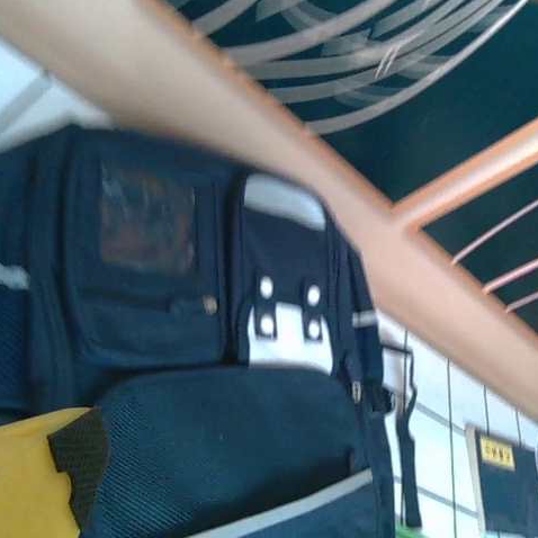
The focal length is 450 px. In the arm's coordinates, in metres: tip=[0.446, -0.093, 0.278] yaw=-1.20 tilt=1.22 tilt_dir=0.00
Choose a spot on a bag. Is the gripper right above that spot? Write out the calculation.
Bag: at (157, 281)
Where the gripper would land: (32, 510)
Offset right in the picture ≈ 0.033 m
Offset up in the picture ≈ 0.149 m
Picture right, in the arm's axes = (cos(yaw), sin(yaw)) = (cos(-1.20), sin(-1.20)) = (0.362, -0.932)
Picture up, in the arm's axes = (-sin(yaw), cos(yaw)) = (0.932, 0.362)
Move = offset right · picture right + offset up · picture up = 0.033 · (0.362, -0.932) + 0.149 · (0.932, 0.362) = (0.151, 0.023) m
Goal = tip + move = (0.446, -0.093) + (0.151, 0.023) = (0.597, -0.070) m
Length of the move = √(0.151² + 0.023²) = 0.153 m
Lined up (within 0.02 m)? 0.153 ≥ 0.02, so no
